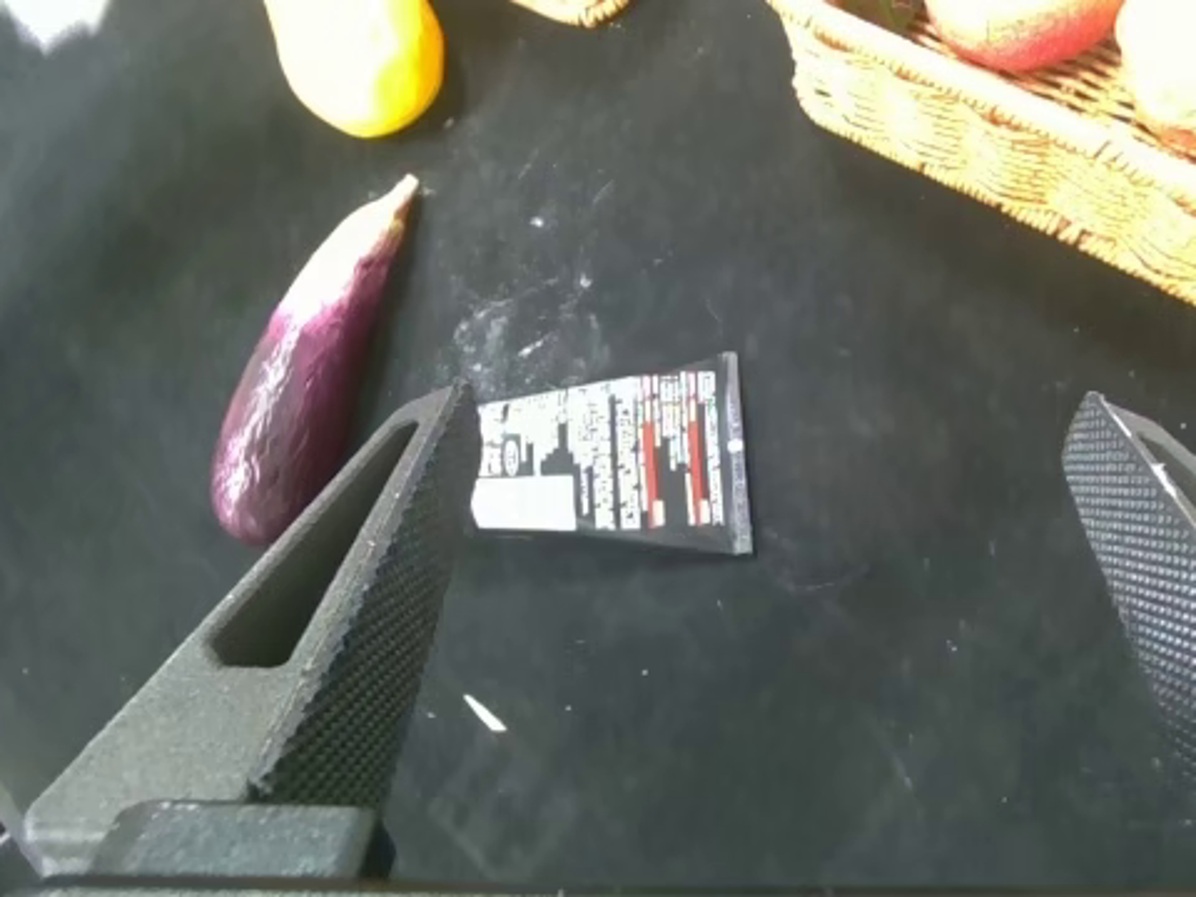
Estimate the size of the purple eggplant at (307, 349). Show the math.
True span ≈ 14.5 cm
Edge pixels: (254, 544), (342, 222)
Span in the image = √((342 − 254)² + (544 − 222)²) = 334 px
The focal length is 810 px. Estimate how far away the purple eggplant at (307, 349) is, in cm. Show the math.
Distance = focal length × true span ÷ span in the image = 810 × 14.5 ÷ 334 = 35.2 cm
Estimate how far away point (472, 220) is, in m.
0.36
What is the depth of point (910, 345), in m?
0.29
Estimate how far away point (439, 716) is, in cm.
32.4
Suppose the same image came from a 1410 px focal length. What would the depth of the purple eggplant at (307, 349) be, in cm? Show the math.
Distance = focal length × true span ÷ span in the image = 1410 × 14.5 ÷ 334 = 61.2 cm
